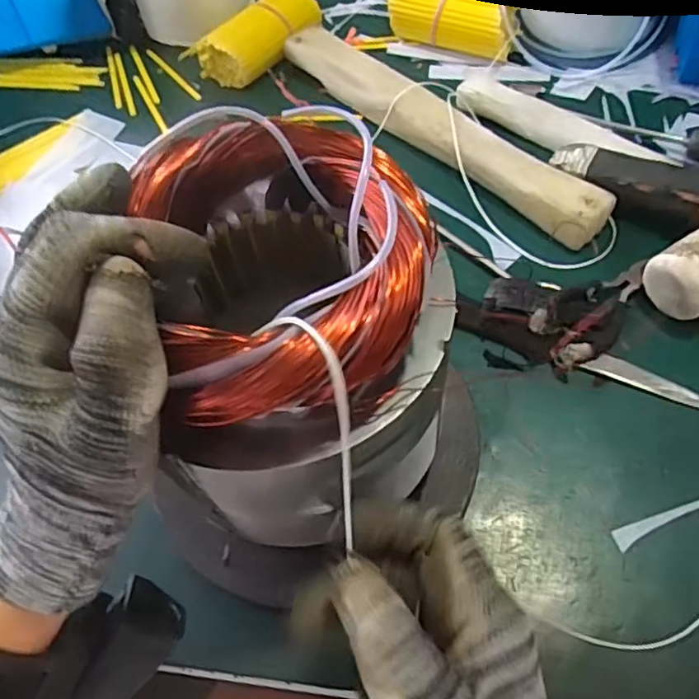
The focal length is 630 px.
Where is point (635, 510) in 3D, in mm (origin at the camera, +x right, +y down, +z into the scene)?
(163, 92, 356)

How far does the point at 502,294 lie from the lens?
0.42 meters

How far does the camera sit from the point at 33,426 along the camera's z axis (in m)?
0.19

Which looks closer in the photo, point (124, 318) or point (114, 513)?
point (124, 318)

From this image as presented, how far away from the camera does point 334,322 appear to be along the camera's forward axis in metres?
0.21

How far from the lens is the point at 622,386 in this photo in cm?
39.4

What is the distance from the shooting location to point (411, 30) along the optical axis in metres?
0.59

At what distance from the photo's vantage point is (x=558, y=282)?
0.44 metres

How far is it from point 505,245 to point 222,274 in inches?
9.36

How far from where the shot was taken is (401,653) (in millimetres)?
198

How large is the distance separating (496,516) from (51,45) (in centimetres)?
61.1

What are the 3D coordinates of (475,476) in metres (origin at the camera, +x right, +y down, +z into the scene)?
(0.073, 0.074, 0.366)

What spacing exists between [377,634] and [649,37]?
583 mm

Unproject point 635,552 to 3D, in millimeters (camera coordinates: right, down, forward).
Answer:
(157, 111, 343)

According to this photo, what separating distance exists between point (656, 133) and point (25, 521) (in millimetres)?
514

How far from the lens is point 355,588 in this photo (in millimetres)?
207

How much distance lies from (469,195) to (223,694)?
45.5cm

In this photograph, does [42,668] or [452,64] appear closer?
[42,668]

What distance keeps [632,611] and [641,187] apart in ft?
0.92

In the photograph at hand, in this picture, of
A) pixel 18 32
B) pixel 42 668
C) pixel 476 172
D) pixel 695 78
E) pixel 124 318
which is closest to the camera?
pixel 124 318

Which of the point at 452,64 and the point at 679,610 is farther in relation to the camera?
the point at 452,64

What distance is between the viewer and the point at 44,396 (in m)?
0.19

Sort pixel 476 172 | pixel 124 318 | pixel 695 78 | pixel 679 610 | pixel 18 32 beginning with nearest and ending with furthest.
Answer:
pixel 124 318
pixel 679 610
pixel 476 172
pixel 695 78
pixel 18 32
